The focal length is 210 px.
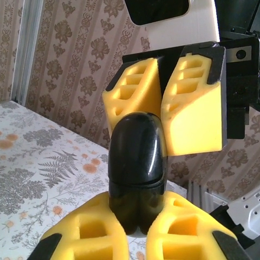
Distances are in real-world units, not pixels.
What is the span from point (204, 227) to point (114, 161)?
0.035 meters

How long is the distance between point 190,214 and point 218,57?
0.276 ft

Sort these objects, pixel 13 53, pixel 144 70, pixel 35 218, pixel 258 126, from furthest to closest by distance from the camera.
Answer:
pixel 13 53, pixel 258 126, pixel 35 218, pixel 144 70

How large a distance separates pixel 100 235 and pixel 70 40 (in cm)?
75.0

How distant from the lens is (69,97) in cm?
78.6

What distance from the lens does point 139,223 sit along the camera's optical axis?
74 mm

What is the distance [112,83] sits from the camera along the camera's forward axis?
12.8 centimetres

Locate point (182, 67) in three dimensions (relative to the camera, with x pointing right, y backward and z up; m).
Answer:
(0.030, -0.120, 0.035)

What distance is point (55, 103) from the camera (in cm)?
81.4

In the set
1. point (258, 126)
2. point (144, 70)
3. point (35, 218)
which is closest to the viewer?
point (144, 70)

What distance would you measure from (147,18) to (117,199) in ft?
0.422

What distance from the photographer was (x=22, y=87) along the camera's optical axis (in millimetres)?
810

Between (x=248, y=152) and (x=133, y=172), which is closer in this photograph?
(x=133, y=172)

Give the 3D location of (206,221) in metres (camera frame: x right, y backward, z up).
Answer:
(0.024, -0.067, -0.029)

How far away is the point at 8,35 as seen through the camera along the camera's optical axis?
0.683 m

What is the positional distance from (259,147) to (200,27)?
0.639 meters

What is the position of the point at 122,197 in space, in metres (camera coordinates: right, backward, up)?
(-0.003, -0.072, -0.023)

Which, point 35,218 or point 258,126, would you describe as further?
point 258,126

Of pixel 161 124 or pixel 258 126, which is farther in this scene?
pixel 258 126

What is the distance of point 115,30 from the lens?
0.661 m

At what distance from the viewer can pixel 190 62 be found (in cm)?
12.2

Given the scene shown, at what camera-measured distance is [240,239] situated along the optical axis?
0.390 meters

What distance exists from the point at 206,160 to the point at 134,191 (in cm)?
70.6
